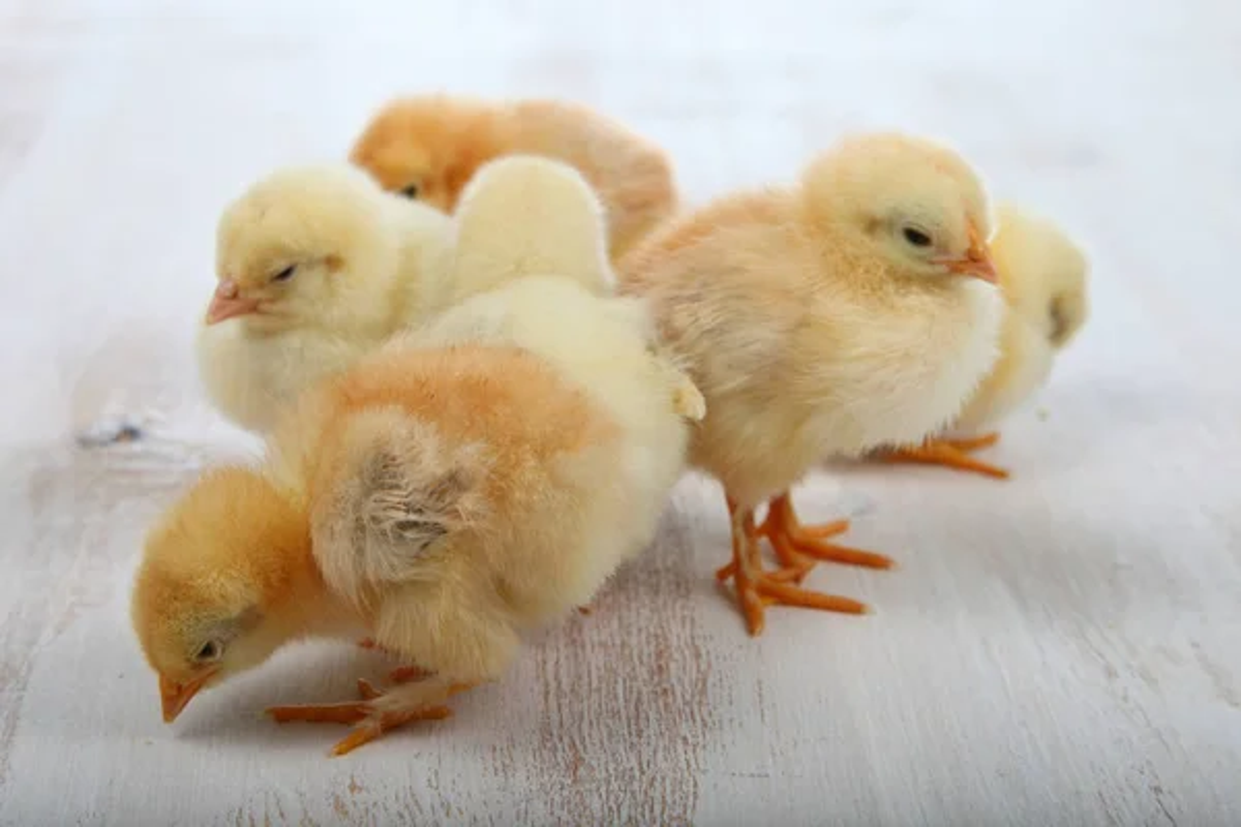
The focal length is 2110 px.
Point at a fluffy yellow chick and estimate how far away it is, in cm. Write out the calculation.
Pixel: (431, 491)
Edge pixels: (162, 685), (650, 333)
Size in the image = sqrt((650 - 162)^2 + (685 - 333)^2) = 602 px
Physical size ≈ 10.5 cm
Depth = focal length * physical size / size in the image = 2110 * 10.5 / 602 = 36.8 cm
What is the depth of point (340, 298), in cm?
42.2
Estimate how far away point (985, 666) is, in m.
0.40
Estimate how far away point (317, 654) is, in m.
0.41
